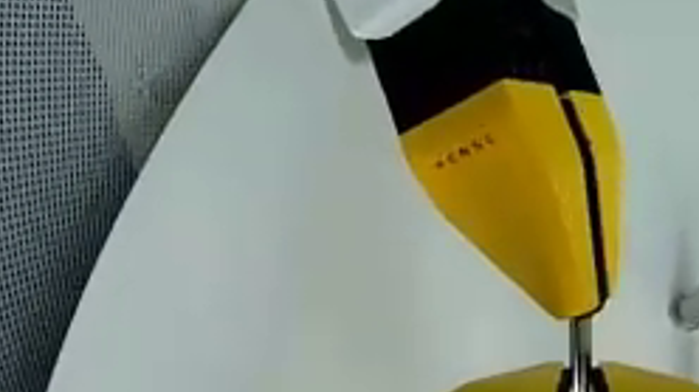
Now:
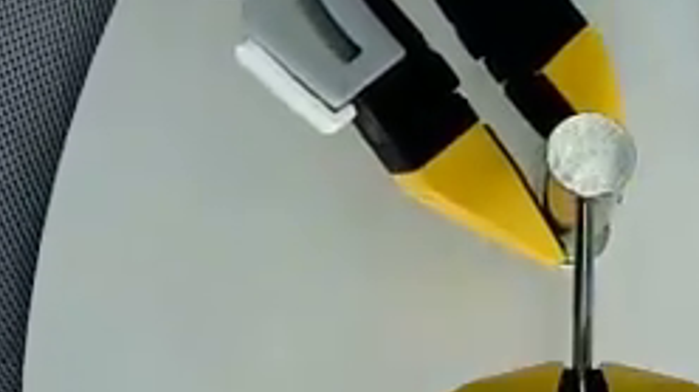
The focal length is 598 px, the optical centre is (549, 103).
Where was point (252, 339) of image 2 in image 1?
out of view
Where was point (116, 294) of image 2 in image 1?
out of view
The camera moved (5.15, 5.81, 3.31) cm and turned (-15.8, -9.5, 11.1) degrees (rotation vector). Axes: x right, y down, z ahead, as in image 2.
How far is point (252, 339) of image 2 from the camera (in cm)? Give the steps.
Match in image 1: out of view, so can't triangulate
Depth by eye ≈ 16.2 cm
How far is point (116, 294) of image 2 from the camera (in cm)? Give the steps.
Match in image 1: out of view, so can't triangulate
Depth by eye ≈ 16.2 cm
